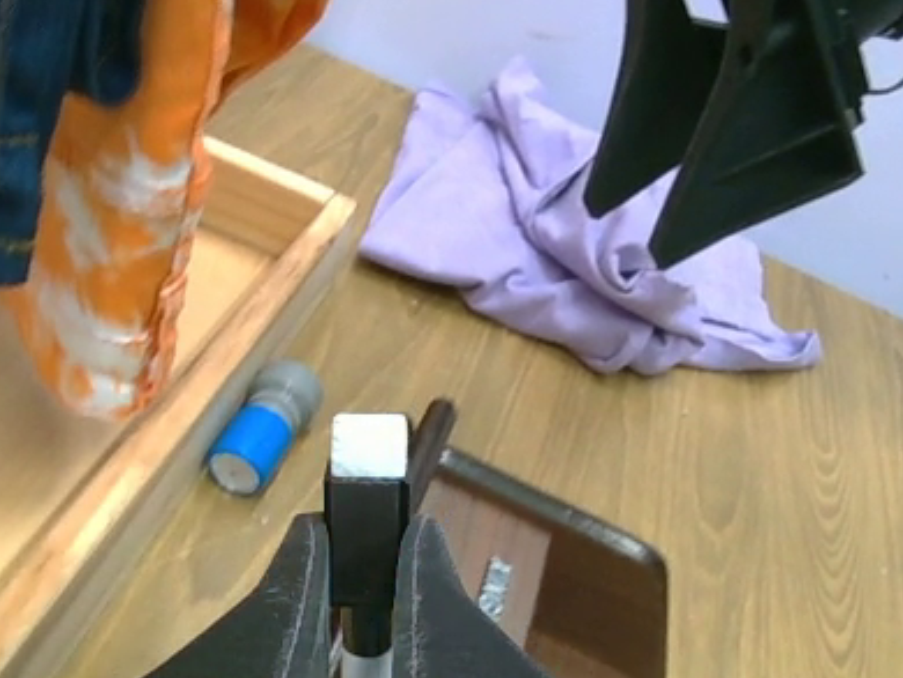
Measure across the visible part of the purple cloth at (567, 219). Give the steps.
Real span ≈ 33.4 cm
Endpoints: (402, 139), (818, 342)
Span in pixels = √((818 - 402)² + (342 - 139)²) = 463 px
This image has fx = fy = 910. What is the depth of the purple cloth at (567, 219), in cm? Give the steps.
Distance from the camera = focal length × real span / span in pixels = 910 × 33.4 / 463 = 65.6 cm
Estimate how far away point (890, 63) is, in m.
0.69
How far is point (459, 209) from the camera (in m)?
0.61
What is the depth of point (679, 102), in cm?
40.1
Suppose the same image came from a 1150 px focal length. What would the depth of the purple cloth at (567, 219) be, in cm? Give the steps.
Distance from the camera = focal length × real span / span in pixels = 1150 × 33.4 / 463 = 83.0 cm
